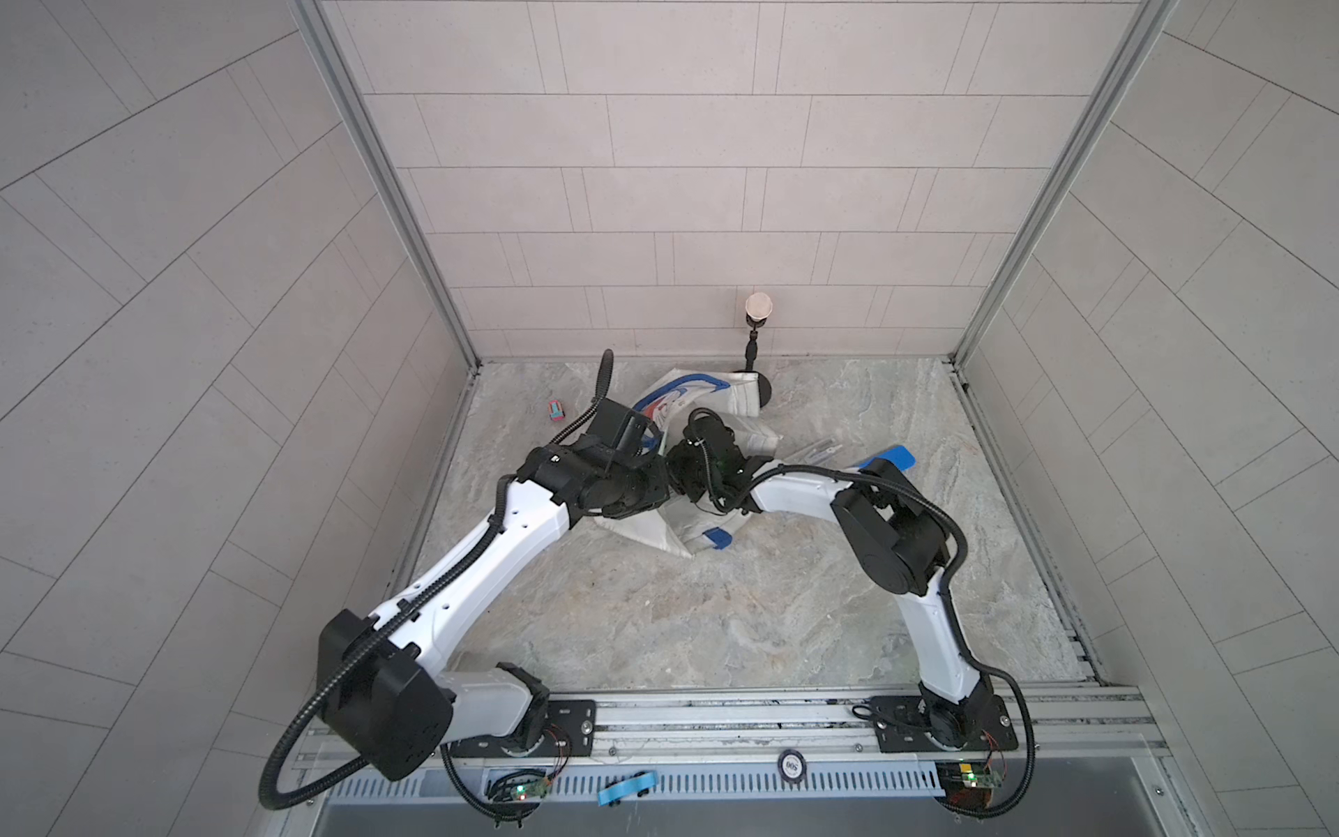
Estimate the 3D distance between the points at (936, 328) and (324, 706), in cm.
123.9
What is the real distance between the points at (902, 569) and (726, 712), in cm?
39.4
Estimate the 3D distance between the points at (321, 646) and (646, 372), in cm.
85.7
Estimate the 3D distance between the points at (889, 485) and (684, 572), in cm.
47.5
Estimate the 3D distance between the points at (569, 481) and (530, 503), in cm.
4.3
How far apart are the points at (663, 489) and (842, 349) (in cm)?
74.5
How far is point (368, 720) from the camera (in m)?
0.39
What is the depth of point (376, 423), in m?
0.89
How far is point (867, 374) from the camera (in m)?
1.20
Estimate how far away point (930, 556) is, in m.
0.57
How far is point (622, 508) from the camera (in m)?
0.70
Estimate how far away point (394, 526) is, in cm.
89.1
